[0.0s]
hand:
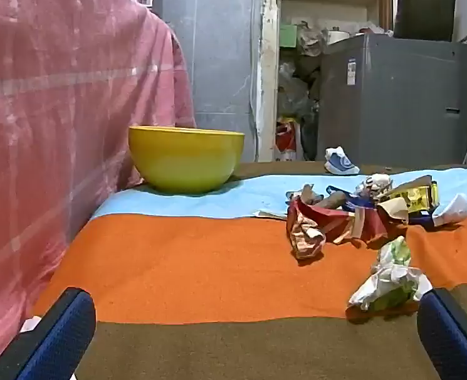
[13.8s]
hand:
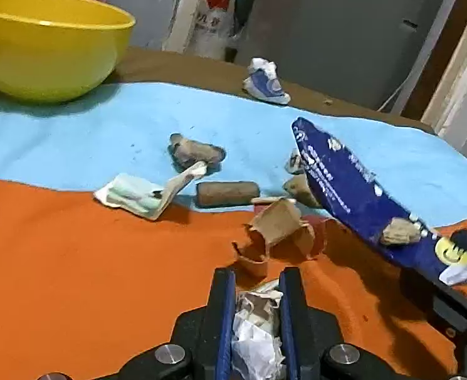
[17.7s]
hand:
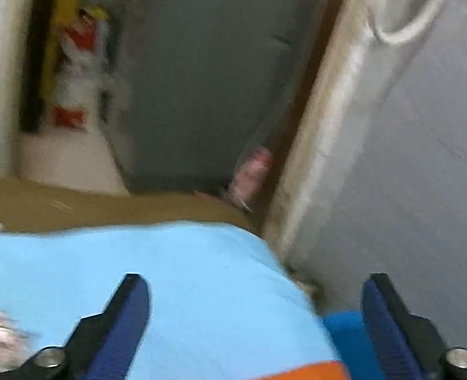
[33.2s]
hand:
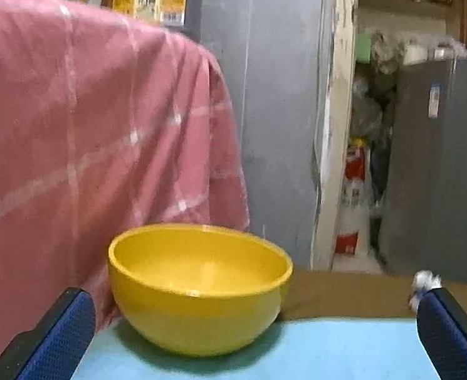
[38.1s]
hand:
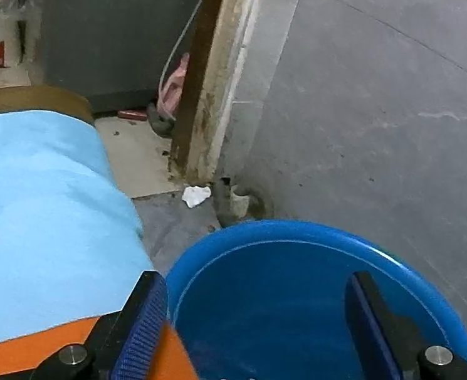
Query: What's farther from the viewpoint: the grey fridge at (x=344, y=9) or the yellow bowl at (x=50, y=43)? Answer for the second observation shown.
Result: The grey fridge
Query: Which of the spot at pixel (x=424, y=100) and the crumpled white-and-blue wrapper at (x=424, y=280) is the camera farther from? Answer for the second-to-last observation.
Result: The spot at pixel (x=424, y=100)
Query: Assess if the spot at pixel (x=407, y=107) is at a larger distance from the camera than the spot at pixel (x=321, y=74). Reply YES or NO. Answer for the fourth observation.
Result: YES
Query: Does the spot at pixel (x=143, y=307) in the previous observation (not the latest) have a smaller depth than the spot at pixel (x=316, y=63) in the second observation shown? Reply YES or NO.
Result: YES
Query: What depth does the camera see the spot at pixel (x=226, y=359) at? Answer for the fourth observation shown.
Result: 10.1 inches
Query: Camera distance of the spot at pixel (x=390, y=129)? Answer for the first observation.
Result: 50.4 inches
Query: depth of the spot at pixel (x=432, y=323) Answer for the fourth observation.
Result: 3.7 inches
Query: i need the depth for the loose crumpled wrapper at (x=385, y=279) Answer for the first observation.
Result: 7.7 inches
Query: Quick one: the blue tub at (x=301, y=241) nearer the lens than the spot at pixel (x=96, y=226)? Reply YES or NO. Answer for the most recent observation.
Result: NO
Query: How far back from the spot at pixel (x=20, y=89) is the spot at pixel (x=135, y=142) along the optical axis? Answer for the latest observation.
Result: 34.4 inches
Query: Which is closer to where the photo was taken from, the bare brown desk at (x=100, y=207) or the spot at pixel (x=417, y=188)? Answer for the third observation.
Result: The bare brown desk at (x=100, y=207)
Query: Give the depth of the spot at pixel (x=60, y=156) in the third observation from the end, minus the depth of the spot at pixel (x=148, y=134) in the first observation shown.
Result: 37.3 inches
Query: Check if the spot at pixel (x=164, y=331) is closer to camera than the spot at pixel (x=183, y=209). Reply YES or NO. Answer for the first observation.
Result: YES
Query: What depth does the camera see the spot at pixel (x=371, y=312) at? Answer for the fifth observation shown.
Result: 3.5 inches
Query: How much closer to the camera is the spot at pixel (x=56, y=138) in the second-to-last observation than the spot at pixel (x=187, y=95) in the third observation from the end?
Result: 35.8 inches
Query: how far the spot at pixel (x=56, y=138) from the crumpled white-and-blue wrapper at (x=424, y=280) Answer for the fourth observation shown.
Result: 12.0 inches
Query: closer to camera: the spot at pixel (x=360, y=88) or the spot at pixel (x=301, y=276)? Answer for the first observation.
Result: The spot at pixel (x=301, y=276)
